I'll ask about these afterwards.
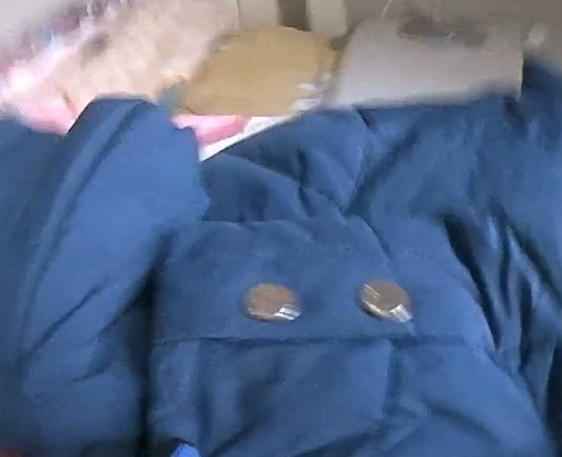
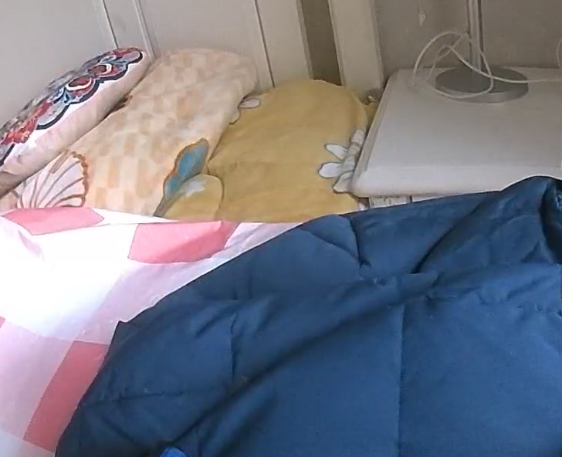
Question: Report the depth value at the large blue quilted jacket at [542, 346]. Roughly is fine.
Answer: 11 centimetres

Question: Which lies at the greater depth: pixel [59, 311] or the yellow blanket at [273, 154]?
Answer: The yellow blanket at [273, 154]

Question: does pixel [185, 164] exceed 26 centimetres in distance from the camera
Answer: Yes

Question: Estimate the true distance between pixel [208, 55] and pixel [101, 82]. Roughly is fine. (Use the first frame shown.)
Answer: 22 centimetres

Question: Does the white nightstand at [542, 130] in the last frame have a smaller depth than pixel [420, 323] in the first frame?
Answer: No

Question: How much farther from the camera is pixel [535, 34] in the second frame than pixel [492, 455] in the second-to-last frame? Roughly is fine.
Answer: 60 centimetres

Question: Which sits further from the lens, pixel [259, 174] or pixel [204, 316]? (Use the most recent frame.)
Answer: Pixel [259, 174]

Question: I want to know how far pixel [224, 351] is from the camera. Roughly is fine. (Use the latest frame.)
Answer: 13 centimetres

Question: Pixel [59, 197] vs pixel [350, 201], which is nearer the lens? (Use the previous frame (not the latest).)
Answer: Pixel [59, 197]

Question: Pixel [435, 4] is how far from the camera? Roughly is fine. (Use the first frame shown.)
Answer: 79 centimetres

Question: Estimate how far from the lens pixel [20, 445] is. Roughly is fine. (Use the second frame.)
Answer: 17 centimetres

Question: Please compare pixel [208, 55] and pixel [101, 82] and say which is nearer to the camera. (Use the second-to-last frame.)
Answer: Pixel [101, 82]

